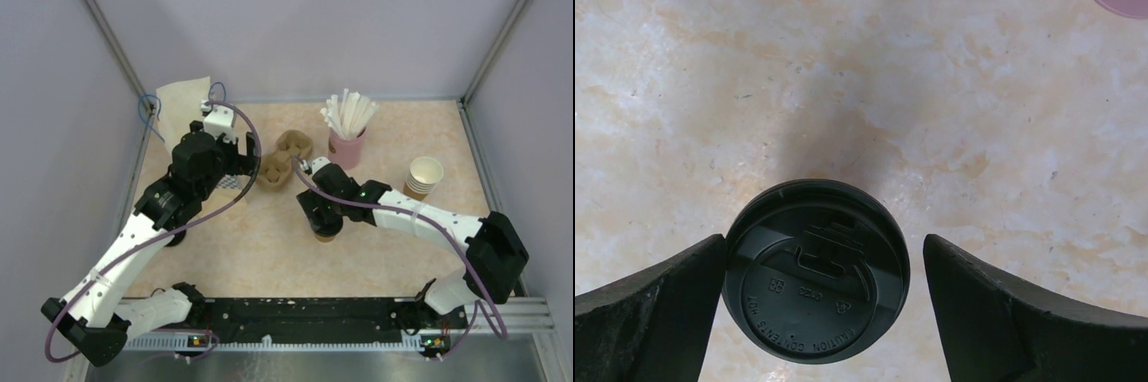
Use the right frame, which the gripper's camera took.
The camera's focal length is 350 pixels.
(1) Is the separation between the takeout coffee at (x=816, y=271) and the tool tip below 0.03 m?
A) No B) Yes
Solution: B
